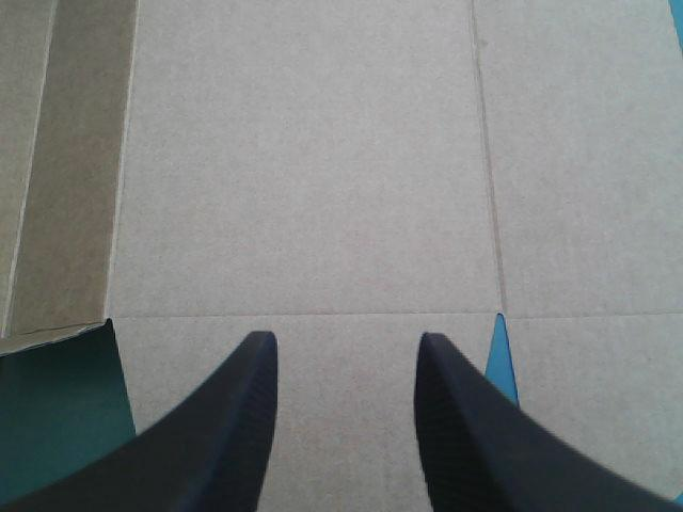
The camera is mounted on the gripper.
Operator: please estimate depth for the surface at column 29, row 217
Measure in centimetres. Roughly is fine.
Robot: The estimated depth of the surface at column 29, row 217 from the camera is 31 cm.
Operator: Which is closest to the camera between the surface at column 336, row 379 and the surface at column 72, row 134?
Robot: When the surface at column 336, row 379 and the surface at column 72, row 134 are compared by distance to the camera, the closer is the surface at column 336, row 379.
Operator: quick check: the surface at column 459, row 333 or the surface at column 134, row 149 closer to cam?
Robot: The nearer to the camera, of the surface at column 459, row 333 and the surface at column 134, row 149, is the surface at column 459, row 333.
